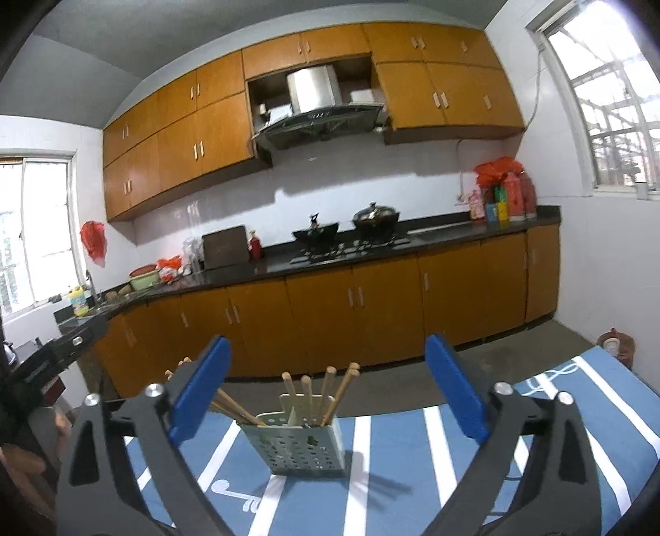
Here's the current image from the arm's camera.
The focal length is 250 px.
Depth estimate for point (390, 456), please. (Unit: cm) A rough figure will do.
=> ~32 centimetres.
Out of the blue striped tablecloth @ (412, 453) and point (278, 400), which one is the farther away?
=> Point (278, 400).
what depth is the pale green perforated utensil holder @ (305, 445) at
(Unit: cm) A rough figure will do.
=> ~28 centimetres.
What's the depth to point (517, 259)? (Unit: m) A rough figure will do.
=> ~1.31 metres.
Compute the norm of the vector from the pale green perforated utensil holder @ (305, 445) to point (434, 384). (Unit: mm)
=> ~1250 millimetres.
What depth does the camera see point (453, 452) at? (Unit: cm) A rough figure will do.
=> ~29 centimetres.
